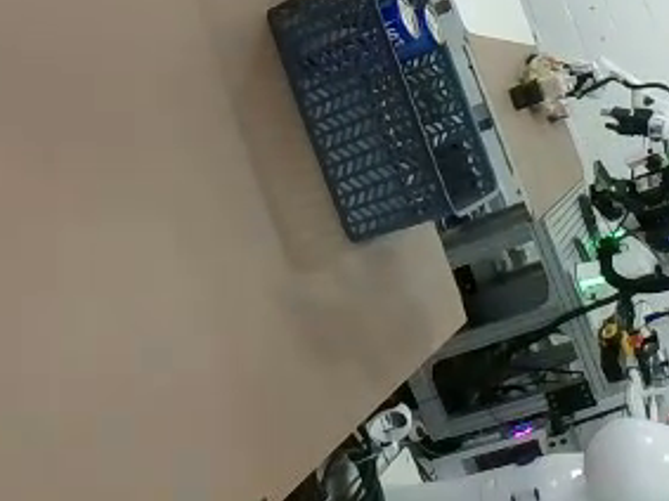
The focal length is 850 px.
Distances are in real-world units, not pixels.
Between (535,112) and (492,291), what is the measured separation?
69.5 centimetres

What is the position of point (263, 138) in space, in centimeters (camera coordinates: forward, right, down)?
(84.2, -7.2, -11.1)

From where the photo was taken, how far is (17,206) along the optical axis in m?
0.526

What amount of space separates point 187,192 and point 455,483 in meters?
0.534

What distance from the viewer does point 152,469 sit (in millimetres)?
557

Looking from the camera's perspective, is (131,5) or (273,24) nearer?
(131,5)

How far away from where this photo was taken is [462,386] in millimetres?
3135

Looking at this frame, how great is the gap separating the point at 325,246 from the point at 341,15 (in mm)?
244

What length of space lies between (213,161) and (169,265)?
136 mm

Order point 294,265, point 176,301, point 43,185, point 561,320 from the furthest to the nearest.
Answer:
point 561,320, point 294,265, point 176,301, point 43,185

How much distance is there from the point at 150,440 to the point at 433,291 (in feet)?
2.029

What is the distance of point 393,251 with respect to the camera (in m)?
1.035

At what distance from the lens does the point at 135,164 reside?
648 mm

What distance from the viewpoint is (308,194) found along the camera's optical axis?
0.886 m

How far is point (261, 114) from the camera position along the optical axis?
0.852m

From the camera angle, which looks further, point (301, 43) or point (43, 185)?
point (301, 43)

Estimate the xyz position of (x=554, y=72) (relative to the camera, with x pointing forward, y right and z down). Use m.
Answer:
(2.946, 0.775, -0.647)

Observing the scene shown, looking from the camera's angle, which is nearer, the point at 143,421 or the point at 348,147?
the point at 143,421

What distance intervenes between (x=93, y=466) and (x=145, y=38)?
0.366 m

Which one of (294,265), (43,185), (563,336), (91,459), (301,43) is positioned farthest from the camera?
(563,336)

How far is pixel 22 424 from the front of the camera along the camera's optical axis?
0.474 meters

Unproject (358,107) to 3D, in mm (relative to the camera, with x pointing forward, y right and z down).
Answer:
(896, 23, -151)

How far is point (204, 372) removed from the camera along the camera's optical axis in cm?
64.4
